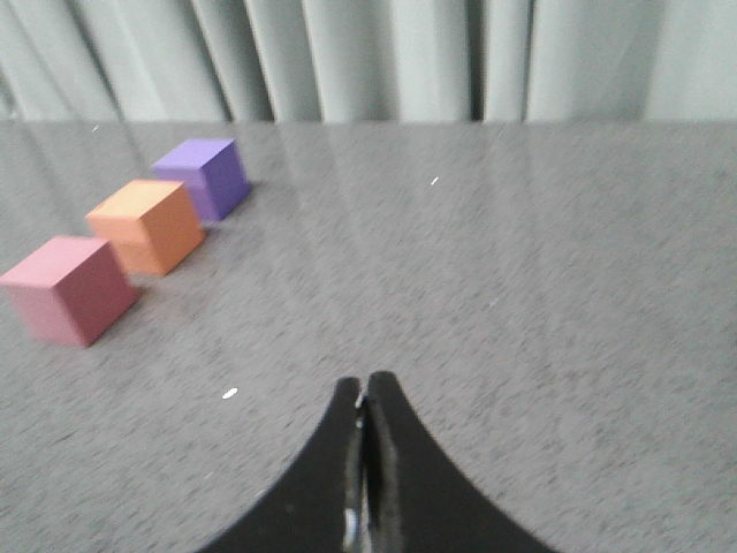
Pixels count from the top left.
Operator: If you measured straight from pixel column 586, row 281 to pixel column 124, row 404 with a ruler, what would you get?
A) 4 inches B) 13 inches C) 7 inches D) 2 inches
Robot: B) 13 inches
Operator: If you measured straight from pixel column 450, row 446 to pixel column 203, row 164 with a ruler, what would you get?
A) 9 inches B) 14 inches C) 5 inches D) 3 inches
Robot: B) 14 inches
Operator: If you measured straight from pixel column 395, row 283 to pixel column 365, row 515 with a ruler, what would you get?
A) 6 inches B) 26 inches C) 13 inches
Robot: C) 13 inches
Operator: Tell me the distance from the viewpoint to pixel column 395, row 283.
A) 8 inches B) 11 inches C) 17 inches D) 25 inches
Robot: C) 17 inches
